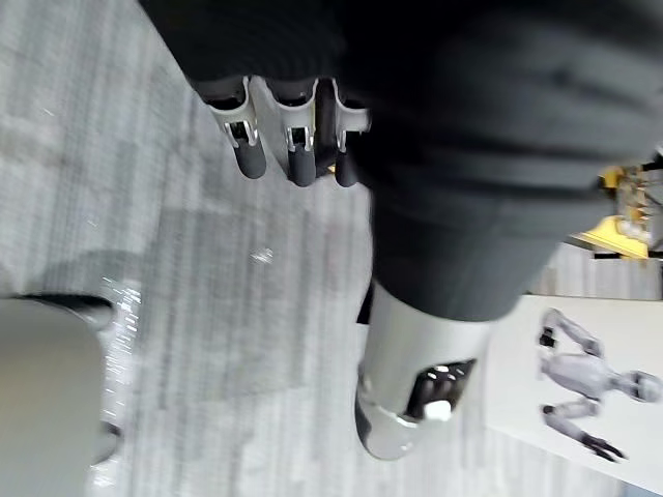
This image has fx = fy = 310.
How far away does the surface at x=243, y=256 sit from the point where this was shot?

~62.9 cm.

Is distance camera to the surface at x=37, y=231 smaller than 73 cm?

Yes.

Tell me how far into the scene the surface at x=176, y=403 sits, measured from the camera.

~55.4 cm.

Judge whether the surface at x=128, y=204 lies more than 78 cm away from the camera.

No.

